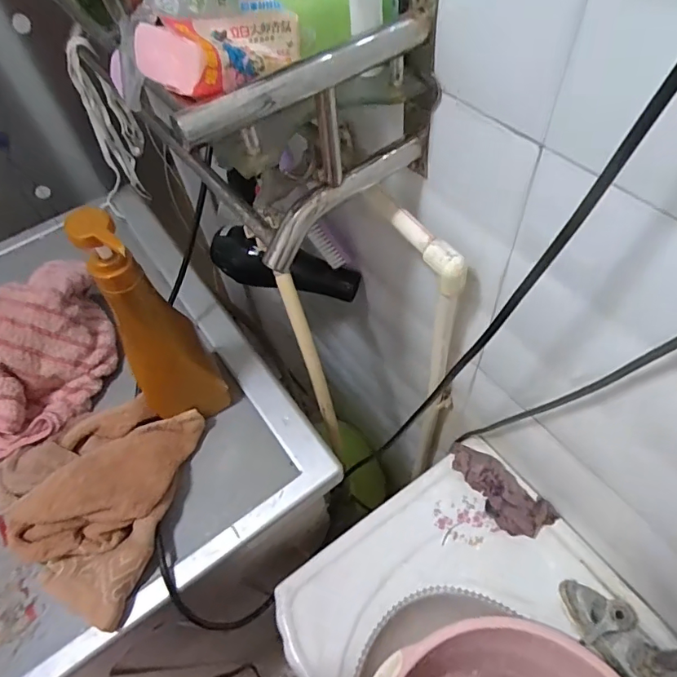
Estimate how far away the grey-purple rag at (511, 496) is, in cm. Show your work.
Edges: (453, 445), (548, 525)
Physical span ~ 16.1 cm
Apparent span = sqrt((548 - 453)**2 + (525 - 445)**2) = 124 px
Focal length ~ 490 px
Distance from the camera = focal length * physical span / apparent span = 490 * 16.1 / 124 = 63.6 cm
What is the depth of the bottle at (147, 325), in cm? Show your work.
Edges: (92, 207), (205, 417)
Physical span ~ 23.0 cm
Apparent span = sqrt((205 - 92)**2 + (417 - 207)**2) = 238 px
Distance from the camera = focal length * physical span / apparent span = 490 * 23.0 / 238 = 47.4 cm
